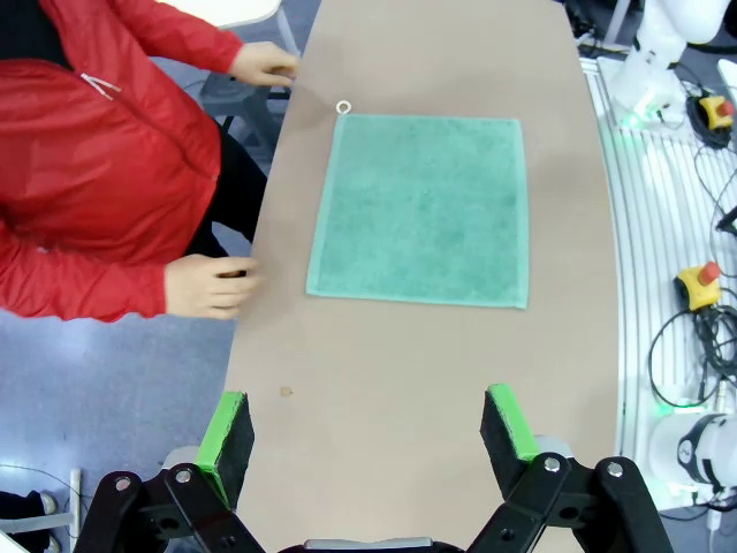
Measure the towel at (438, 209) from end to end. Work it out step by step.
Real size ≈ 34.4 cm
Edge pixels: (318, 204), (528, 214)
Size in pixels = √((528 − 318)² + (214 − 204)²) = 210 px
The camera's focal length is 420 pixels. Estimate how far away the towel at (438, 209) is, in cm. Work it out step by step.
Depth = focal length × real size / size in pixels = 420 × 34.4 / 210 = 68.8 cm
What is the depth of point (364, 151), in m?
0.708
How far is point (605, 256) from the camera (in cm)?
59.5
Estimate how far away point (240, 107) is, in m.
1.430
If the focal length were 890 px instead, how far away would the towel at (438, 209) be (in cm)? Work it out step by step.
Depth = focal length × real size / size in pixels = 890 × 34.4 / 210 = 145.8 cm
